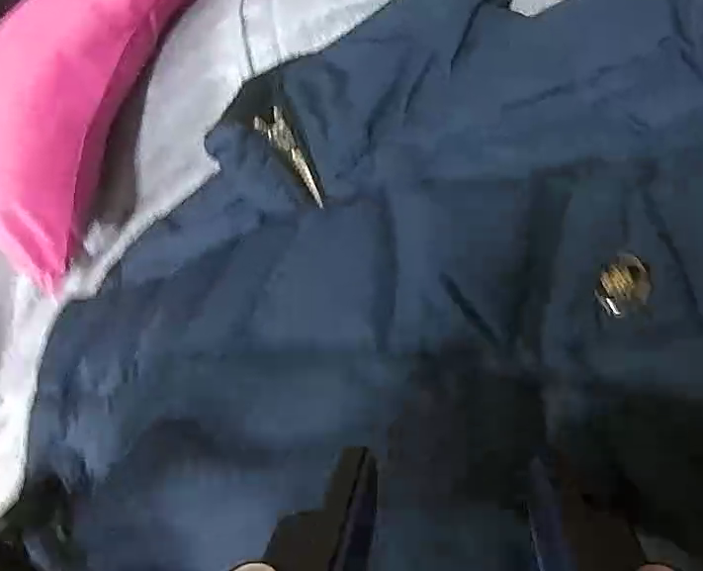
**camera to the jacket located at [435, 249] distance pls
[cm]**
16.3

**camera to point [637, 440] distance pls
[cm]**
11.4

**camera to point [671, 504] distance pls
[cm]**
10.4

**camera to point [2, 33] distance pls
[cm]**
51.6

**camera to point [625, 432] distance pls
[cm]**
11.7

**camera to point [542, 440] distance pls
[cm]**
12.8

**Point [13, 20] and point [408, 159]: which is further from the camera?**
point [13, 20]

